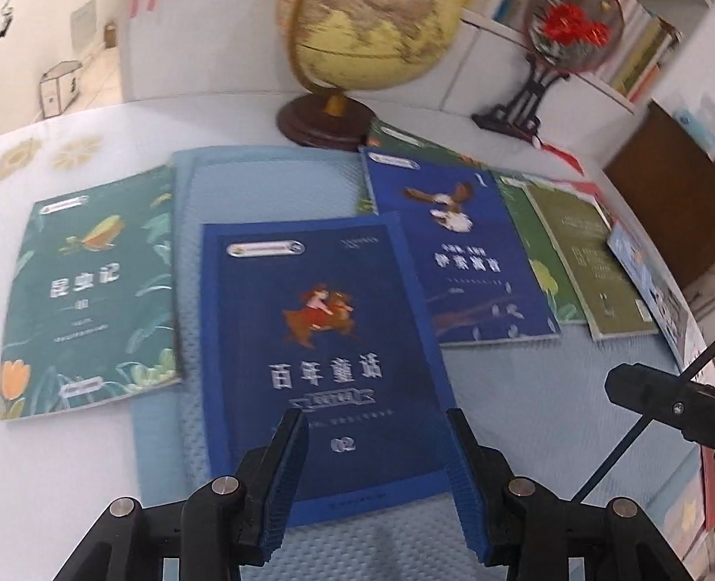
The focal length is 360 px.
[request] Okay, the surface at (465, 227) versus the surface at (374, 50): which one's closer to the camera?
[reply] surface at (374, 50)
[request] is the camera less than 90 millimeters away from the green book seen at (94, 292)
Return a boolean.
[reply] false
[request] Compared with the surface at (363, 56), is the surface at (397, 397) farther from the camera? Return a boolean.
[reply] false
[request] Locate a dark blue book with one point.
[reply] (322, 356)
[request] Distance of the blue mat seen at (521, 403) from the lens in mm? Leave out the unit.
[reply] 257
